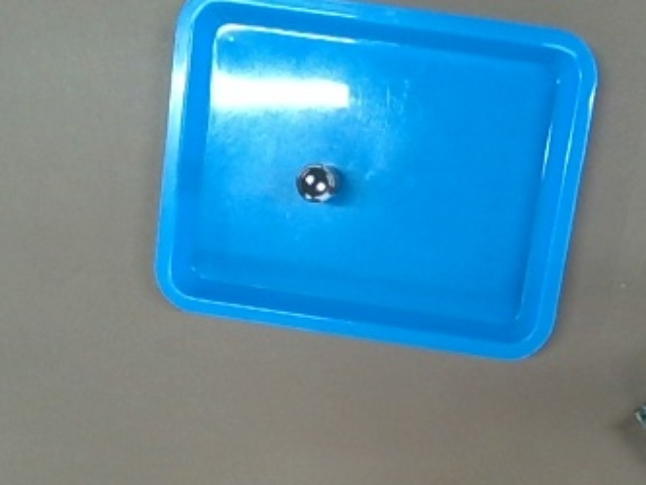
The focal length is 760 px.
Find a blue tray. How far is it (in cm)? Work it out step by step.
Location: (444, 123)
Endpoints: (168, 140), (574, 200)
Span in the image = √((574 − 168)² + (200 − 140)²) = 410 px
Actual span ≈ 33.0 cm
Distance = focal length × actual span ÷ span in the image = 760 × 33.0 ÷ 410 = 61.2 cm
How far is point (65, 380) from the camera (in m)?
0.674
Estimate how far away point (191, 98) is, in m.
0.610
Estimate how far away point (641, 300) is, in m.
0.640
